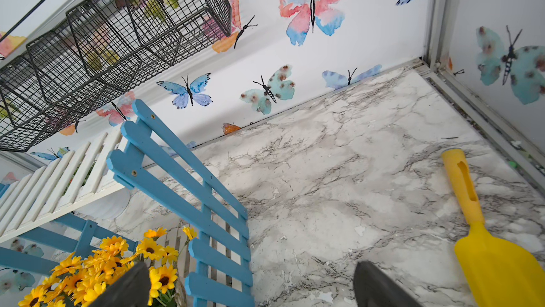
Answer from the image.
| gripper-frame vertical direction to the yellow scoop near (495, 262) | Down. |
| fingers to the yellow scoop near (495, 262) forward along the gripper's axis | 10.8 centimetres. |
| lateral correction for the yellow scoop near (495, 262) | 28.6 centimetres to the right. |
